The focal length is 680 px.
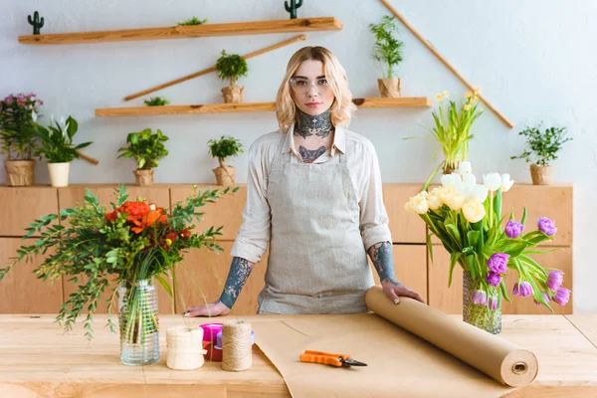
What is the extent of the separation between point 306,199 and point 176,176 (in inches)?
84.4

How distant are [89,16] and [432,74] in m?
2.21

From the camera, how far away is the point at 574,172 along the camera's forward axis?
3.94m

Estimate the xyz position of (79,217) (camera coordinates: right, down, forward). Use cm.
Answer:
(-53, 4, 164)

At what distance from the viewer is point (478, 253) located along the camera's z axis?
73.4 inches

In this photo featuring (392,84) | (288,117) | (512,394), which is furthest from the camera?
(392,84)

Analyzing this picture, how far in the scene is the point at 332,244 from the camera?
2.37 m

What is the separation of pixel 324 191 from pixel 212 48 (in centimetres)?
218

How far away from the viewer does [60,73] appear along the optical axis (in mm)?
4426

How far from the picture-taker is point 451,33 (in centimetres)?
399

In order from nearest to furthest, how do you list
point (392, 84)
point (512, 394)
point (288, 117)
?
1. point (512, 394)
2. point (288, 117)
3. point (392, 84)

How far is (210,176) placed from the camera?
432cm

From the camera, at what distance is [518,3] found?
12.8 feet

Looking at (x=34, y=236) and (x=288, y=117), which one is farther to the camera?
(x=34, y=236)

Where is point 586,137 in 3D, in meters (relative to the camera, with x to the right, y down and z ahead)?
(1.67, -0.35, 3.91)

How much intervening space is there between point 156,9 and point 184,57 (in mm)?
350

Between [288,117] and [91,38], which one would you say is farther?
[91,38]

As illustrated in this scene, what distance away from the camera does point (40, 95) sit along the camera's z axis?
175 inches

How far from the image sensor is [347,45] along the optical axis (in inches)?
161

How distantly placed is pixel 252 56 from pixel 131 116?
0.89 m

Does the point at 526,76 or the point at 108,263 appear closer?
the point at 108,263

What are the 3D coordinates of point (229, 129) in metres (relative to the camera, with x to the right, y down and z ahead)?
(-0.44, -0.44, 4.27)

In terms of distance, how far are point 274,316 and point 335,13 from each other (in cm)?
253
